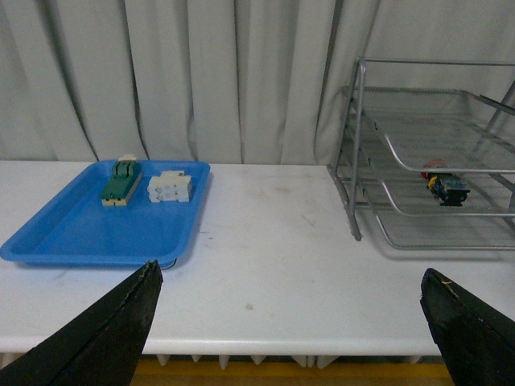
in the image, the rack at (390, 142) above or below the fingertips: above
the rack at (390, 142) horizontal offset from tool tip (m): right 0.164
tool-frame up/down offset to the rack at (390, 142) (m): down 0.076
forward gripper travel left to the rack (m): 0.317
